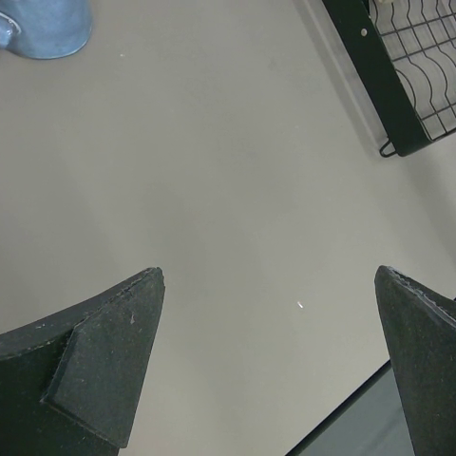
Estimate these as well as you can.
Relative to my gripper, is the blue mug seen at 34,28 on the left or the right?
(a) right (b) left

(b) left

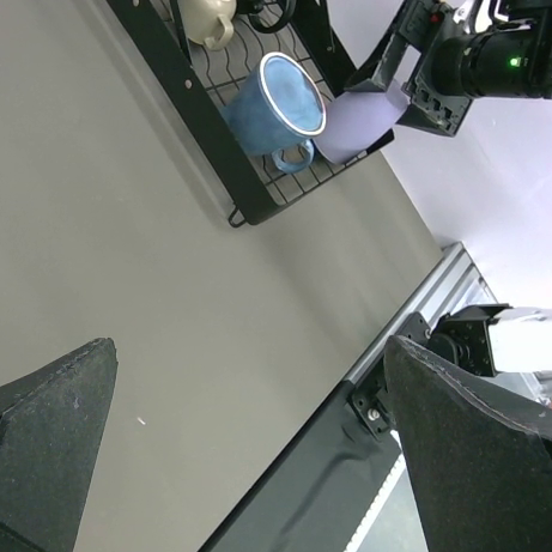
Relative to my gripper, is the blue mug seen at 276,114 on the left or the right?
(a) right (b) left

(a) right

